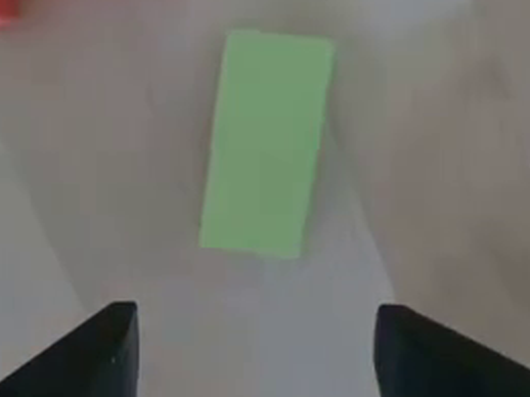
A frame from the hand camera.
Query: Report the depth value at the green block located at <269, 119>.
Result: ~7.1 in
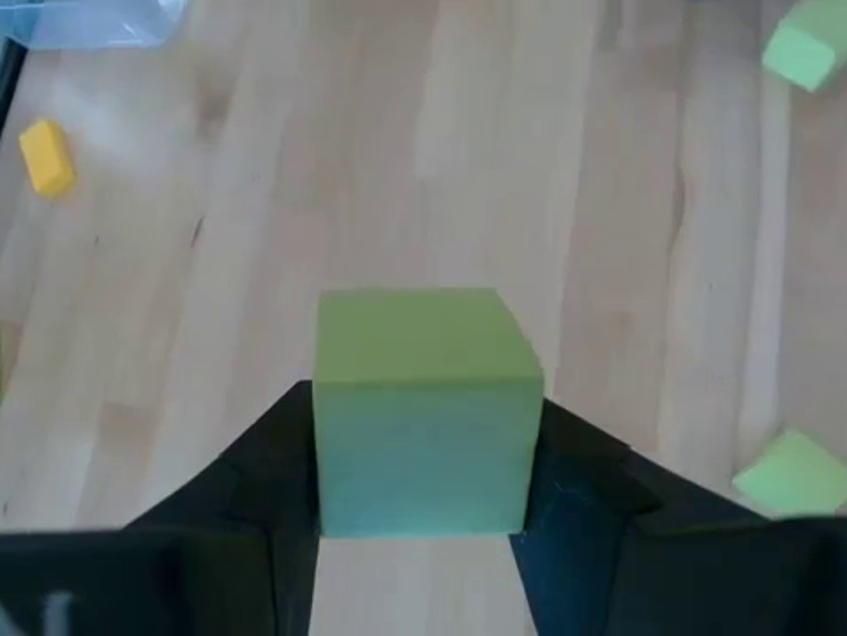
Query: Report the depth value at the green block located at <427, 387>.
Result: ~3.2 in
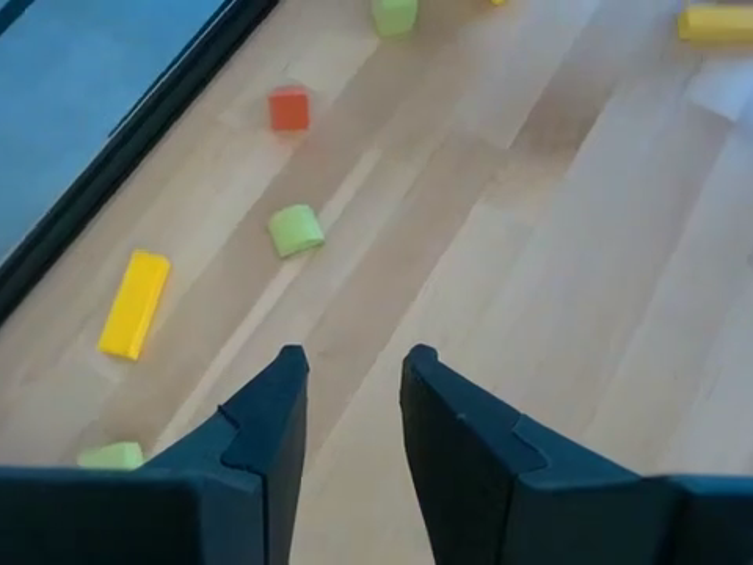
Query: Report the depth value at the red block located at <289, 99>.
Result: ~15.5 in
